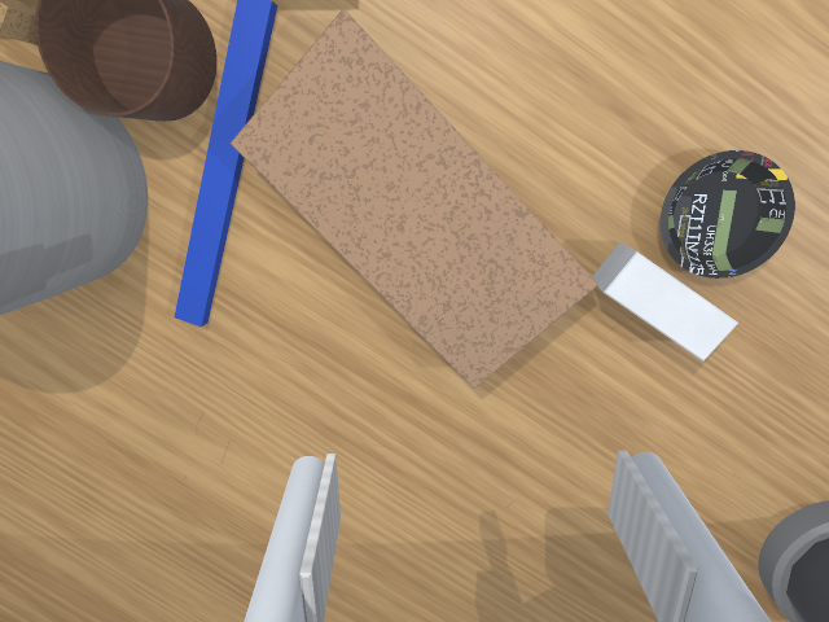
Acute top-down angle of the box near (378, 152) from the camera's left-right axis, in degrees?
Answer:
About 45°.
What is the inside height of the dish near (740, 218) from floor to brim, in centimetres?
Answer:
About 1 cm.
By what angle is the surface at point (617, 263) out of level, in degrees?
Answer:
About 90°.
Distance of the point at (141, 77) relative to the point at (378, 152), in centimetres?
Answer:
About 15 cm.
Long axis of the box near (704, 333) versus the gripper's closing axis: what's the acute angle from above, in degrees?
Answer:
About 34°.
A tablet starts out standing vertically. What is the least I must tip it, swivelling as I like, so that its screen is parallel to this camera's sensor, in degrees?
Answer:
About 73°.
